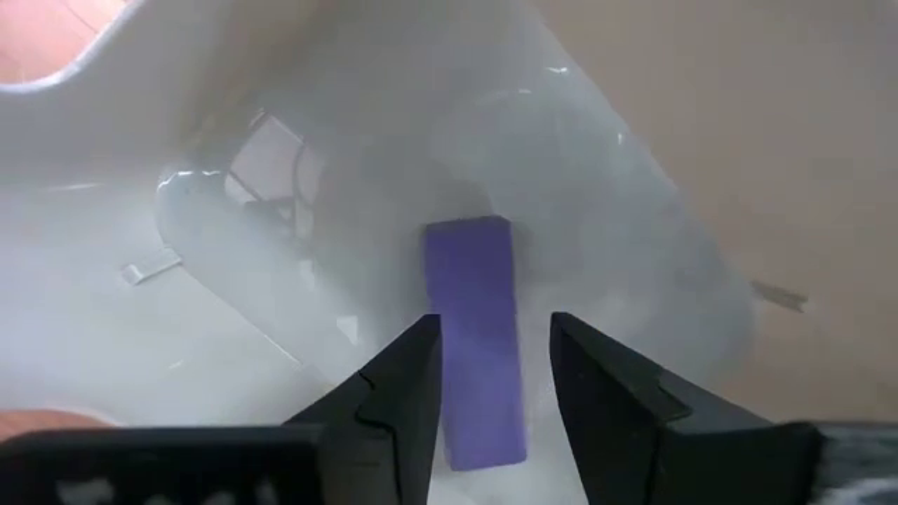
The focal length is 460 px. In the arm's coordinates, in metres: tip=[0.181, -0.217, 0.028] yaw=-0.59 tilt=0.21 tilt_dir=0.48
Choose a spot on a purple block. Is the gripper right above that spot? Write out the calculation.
Purple block: pixel (477, 337)
Where the gripper would land: (485, 301)
Offset right in the image ~ -0.002 m
Offset up in the image ~ -0.011 m
Image right, in the arm's axes = (cos(yaw), sin(yaw)) = (cos(-0.59), sin(-0.59)) = (0.831, -0.556)
Image up, in the arm's axes = (-sin(yaw), cos(yaw)) = (0.556, 0.831)
Move = offset right * image right + offset up * image up = -0.002 * (0.831, -0.556) + (-0.011) * (0.556, 0.831) = (-0.008, -0.008) m
Target = tip + move = (0.181, -0.217) + (-0.008, -0.008) = (0.173, -0.225) m
Length of the move = sqrt((-0.008)**2 + (-0.008)**2) = 0.011 m
Lined up (within 0.02 m)? 0.011 < 0.02, so yes
